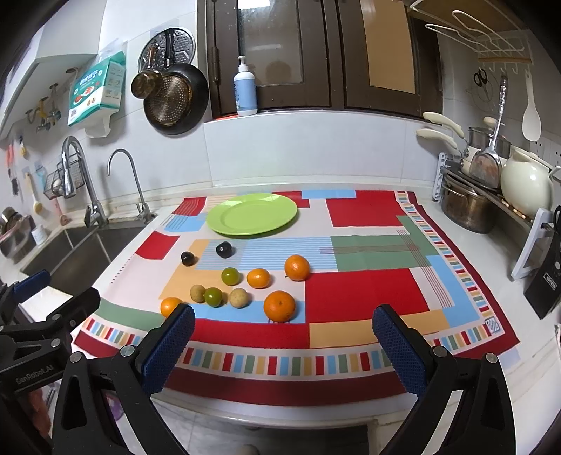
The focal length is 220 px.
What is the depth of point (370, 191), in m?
0.581
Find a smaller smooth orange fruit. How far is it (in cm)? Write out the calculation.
Pixel: (258, 278)
Opposite edges: (246, 278), (270, 278)
Size in the image = 270 - 246 = 24 px
Real size: about 3.5 cm
Distance from the camera = focal length * real size / size in the image = 220 * 3.5 / 24 = 32.1 cm
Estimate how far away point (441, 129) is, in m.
0.464
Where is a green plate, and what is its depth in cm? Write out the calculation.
Pixel: (258, 212)
Opposite edges: (206, 221), (296, 206)
Size in the image = sqrt((296 - 206)^2 + (221 - 206)^2) = 91 px
Real size: about 21.8 cm
Distance from the camera = focal length * real size / size in the image = 220 * 21.8 / 91 = 52.7 cm
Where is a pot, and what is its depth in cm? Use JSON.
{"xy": [468, 209], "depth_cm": 40.1}
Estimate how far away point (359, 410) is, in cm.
15.8
